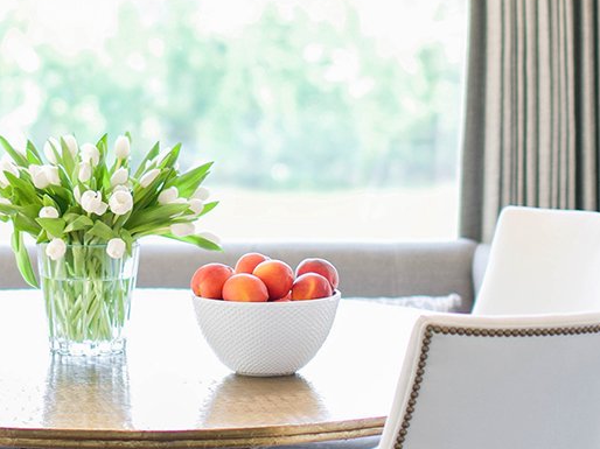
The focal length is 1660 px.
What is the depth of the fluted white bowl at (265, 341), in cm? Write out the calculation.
Endpoints: (192, 307), (339, 304)
Physical size ≈ 25.0 cm
Apparent size = sqrt((339 - 192)^2 + (307 - 304)^2) = 147 px
Distance = focal length * physical size / apparent size = 1660 * 25.0 / 147 = 282.3 cm
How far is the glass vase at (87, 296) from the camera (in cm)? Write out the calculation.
Endpoints: (89, 246), (89, 360)
Physical size ≈ 20.1 cm
Apparent size = 360 - 246 = 114 px
Distance = focal length * physical size / apparent size = 1660 * 20.1 / 114 = 292.7 cm
